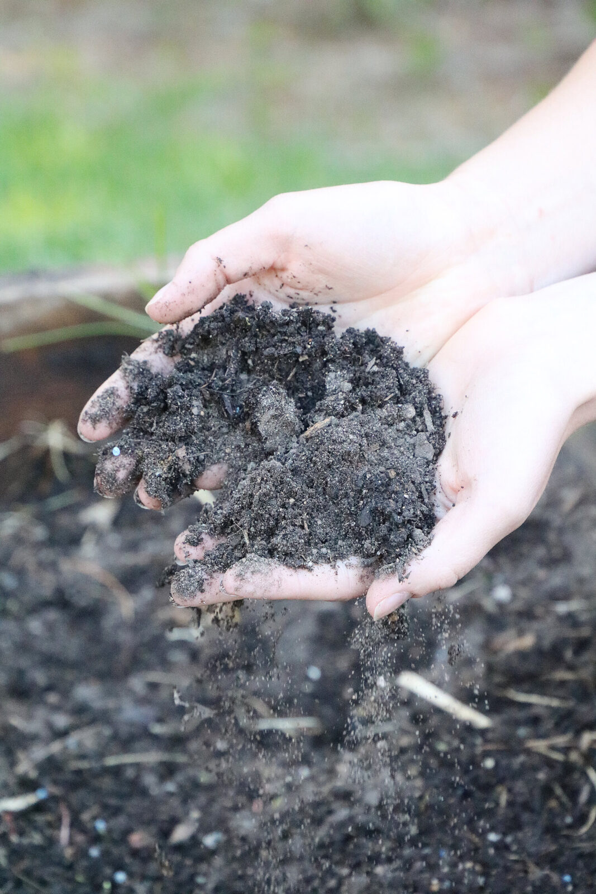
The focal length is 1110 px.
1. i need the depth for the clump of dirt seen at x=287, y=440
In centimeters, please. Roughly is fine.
41 cm
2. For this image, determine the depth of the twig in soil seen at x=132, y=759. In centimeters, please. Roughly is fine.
47 cm
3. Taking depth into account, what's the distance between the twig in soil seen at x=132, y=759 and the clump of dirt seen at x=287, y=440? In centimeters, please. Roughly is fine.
16 cm
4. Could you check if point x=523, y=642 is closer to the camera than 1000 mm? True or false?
true
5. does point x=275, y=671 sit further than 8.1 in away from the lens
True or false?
true
